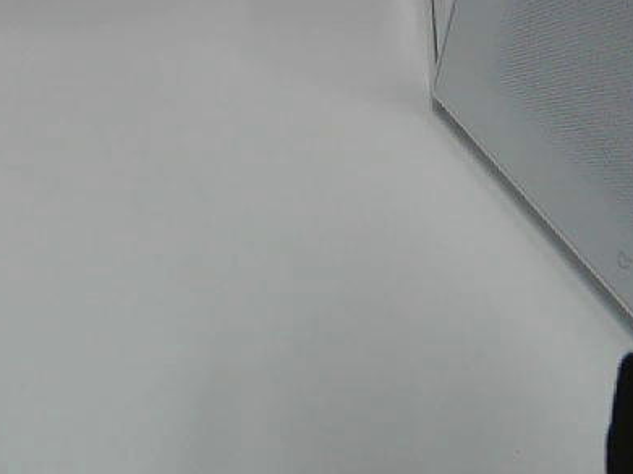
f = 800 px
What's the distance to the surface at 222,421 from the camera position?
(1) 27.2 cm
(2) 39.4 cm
2

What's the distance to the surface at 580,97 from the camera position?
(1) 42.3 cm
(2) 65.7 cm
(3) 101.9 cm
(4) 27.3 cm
1

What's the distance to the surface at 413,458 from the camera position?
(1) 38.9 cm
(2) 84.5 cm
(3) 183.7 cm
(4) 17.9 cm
1

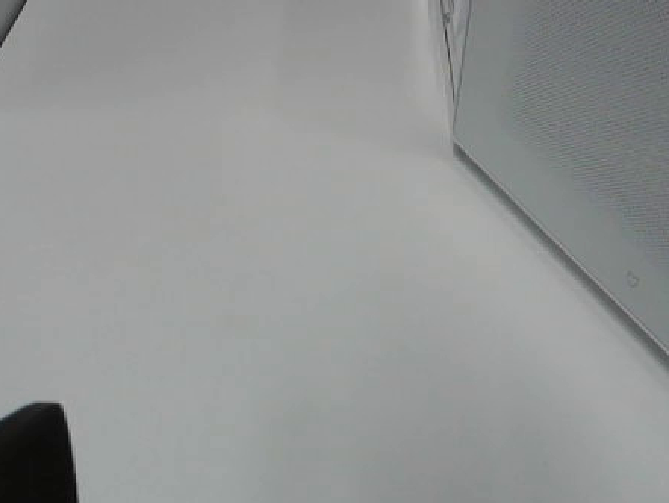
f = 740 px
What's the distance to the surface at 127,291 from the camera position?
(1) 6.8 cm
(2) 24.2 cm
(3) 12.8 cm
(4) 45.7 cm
4

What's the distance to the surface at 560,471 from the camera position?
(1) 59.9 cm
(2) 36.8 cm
2

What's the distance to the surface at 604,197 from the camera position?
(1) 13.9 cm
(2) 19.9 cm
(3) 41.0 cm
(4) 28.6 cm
3

